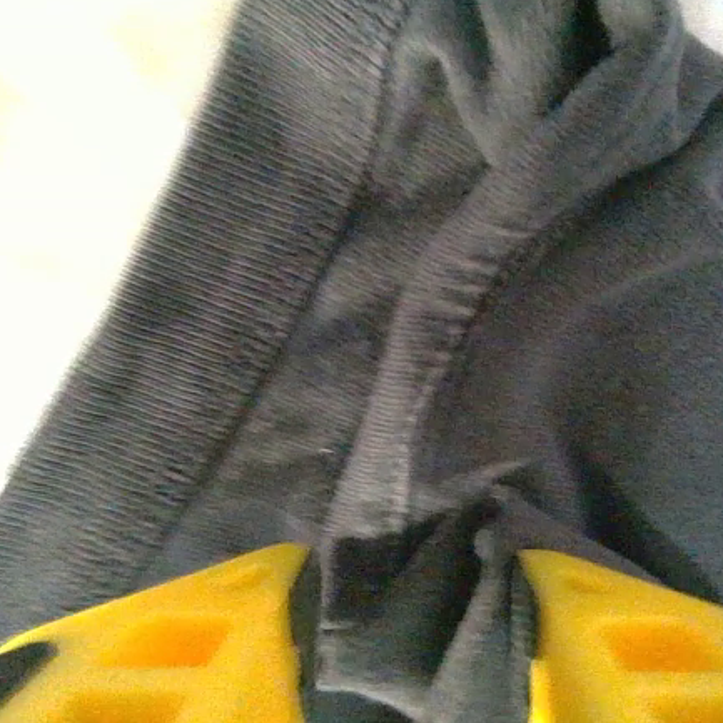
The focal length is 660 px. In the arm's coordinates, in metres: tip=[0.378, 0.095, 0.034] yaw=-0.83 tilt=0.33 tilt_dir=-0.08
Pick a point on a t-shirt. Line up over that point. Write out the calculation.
T-shirt: at (640, 351)
Going straight down, the gripper lands at: (415, 580)
Error right in the picture ≈ 0.035 m
Error up in the picture ≈ 0.032 m
Picture right, in the arm's axes = (cos(yaw), sin(yaw)) = (cos(-0.83), sin(-0.83)) = (0.675, -0.738)
Picture up, in the arm's axes = (-sin(yaw), cos(yaw)) = (0.738, 0.675)
Move = error right × picture right + error up × picture up = 0.035 × (0.675, -0.738) + 0.032 × (0.738, 0.675) = (0.047, -0.004) m
Goal = tip + move = (0.378, 0.095) + (0.047, -0.004) = (0.425, 0.091) m
Length of the move = √(0.047² + (-0.004)²) = 0.047 m
Lined up to begin with (within 0.02 m)? 0.047 ≥ 0.02, so no
